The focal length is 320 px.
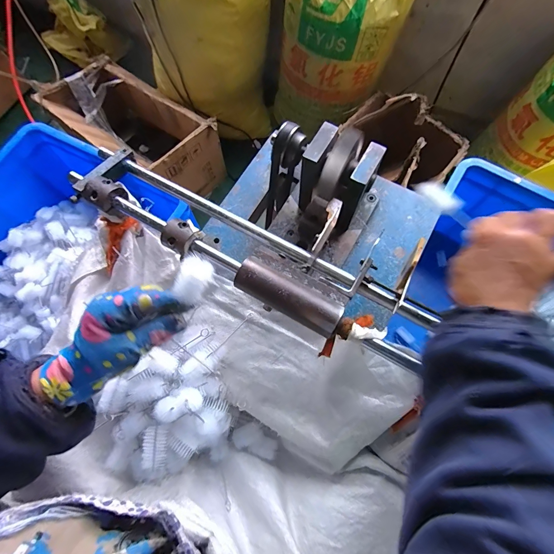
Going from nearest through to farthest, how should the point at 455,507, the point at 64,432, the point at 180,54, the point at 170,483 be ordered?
the point at 455,507, the point at 64,432, the point at 170,483, the point at 180,54

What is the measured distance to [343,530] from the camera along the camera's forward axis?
0.352 m

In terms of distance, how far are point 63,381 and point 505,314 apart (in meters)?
0.363

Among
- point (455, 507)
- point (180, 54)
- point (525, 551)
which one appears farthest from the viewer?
point (180, 54)

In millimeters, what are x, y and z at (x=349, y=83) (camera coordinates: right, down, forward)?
(219, -586, 968)

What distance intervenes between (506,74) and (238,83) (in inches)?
35.54

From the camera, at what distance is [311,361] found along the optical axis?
0.425m

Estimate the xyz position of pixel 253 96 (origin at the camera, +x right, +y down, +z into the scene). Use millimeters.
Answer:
(-80, -624, 1100)

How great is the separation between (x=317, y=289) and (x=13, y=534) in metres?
0.293

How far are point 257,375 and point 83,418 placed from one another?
0.646ft

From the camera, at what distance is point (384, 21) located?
80.8cm

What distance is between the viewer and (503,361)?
223mm

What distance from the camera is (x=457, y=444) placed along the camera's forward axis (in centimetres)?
23.2

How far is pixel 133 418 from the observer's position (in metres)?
0.372

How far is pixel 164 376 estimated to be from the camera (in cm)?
37.1

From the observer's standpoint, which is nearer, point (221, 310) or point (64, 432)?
point (64, 432)

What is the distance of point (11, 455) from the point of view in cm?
26.6

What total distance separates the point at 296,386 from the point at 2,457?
29.5cm

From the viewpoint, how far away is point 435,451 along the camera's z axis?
0.248 meters

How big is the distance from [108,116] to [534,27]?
1.418 m

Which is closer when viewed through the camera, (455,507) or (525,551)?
(525,551)

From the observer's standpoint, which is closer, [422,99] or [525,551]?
[525,551]

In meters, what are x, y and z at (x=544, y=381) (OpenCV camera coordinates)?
(0.178, 0.070, 0.212)
